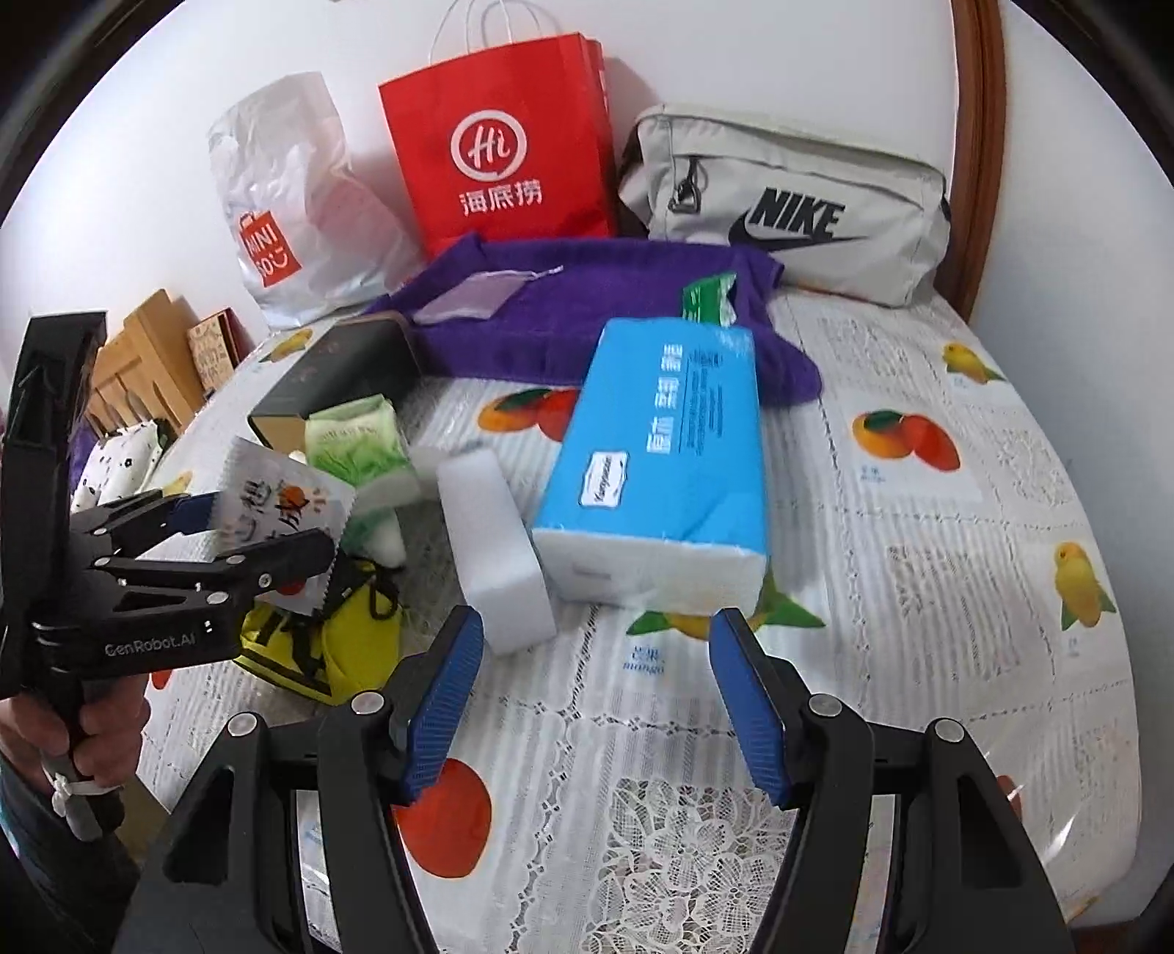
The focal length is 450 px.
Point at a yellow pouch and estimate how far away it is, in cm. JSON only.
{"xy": [344, 654], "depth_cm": 16.7}
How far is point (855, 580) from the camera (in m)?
0.193
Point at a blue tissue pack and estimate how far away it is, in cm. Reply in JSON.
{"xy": [654, 505], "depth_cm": 16.4}
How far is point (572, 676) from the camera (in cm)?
18.2
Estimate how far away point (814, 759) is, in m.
0.064
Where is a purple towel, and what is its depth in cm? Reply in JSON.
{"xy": [544, 336], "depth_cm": 28.9}
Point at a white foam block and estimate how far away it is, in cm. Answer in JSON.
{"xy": [499, 571], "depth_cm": 15.8}
